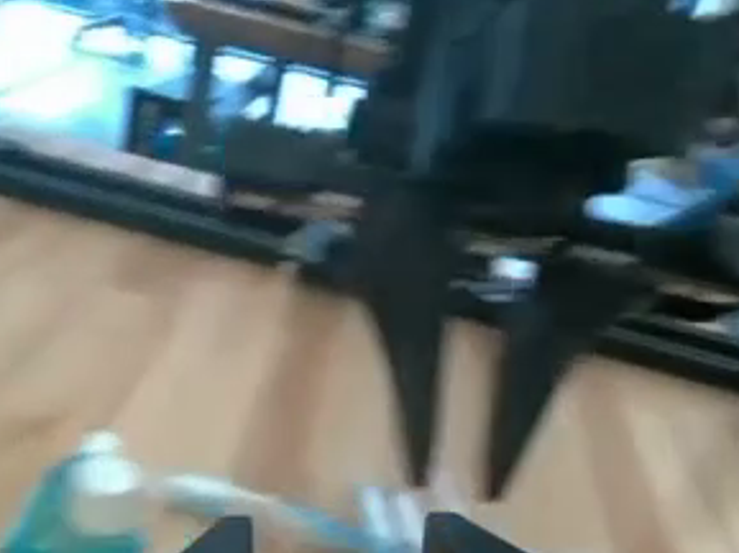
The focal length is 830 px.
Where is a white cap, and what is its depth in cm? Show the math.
Position in the image: (108, 492)
Edge pixels: (107, 454), (107, 533)
Apparent span = 533 - 454 = 79 px
Physical span ≈ 2.8 cm
Distance = focal length × physical span / apparent span = 830 × 2.8 / 79 = 29.4 cm
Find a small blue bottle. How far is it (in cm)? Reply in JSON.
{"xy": [98, 546], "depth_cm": 29.9}
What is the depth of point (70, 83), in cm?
358.0
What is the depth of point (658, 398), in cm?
64.2
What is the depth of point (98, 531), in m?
0.295
